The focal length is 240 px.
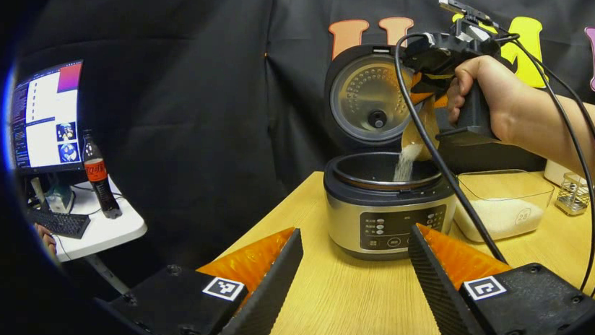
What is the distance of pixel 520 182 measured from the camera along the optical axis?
0.443 m

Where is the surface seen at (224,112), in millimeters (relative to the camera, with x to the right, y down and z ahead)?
(-285, -219, 811)

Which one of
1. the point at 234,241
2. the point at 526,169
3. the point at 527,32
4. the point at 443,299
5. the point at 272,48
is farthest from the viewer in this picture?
the point at 234,241

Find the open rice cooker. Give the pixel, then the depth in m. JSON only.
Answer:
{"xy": [386, 212], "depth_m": 0.262}

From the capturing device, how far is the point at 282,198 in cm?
101.7

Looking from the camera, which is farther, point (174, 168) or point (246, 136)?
point (246, 136)

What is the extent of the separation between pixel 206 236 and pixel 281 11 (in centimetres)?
109.6

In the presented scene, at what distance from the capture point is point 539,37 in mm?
277

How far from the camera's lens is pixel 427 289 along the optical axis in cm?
9.1

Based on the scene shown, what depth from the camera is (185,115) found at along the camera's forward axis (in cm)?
74.6

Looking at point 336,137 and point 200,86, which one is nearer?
point 336,137

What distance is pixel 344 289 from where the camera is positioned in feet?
0.895

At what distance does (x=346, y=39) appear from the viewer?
675mm

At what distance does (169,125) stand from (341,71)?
25.72 inches

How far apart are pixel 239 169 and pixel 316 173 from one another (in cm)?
31.3

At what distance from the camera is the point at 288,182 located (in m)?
0.971

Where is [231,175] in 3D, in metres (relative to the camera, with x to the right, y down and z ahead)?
(-0.264, 0.043, 0.884)

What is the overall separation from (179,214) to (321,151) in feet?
2.133
